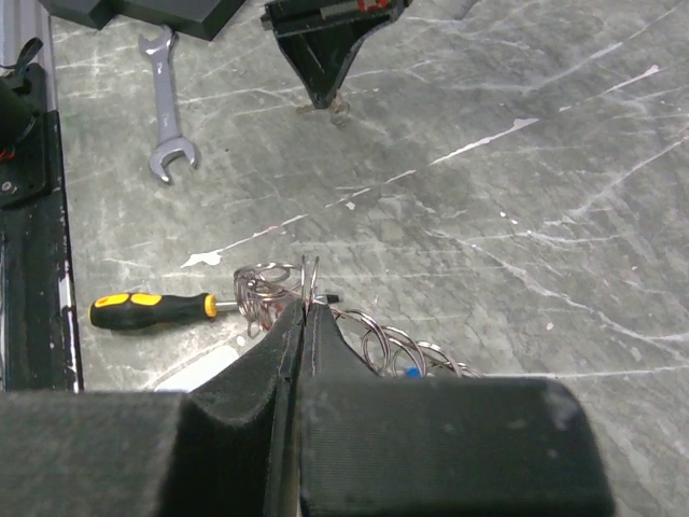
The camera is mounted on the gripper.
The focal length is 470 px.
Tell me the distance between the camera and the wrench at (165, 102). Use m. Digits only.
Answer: 0.48
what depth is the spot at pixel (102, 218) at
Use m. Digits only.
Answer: 0.43
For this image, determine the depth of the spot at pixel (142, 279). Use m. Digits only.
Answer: 0.40
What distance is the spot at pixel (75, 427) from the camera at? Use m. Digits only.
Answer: 0.03
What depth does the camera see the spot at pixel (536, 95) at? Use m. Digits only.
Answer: 0.41
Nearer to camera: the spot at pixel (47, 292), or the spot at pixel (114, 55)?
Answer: spot at pixel (47, 292)
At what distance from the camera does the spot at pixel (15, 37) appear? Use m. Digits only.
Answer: 0.58
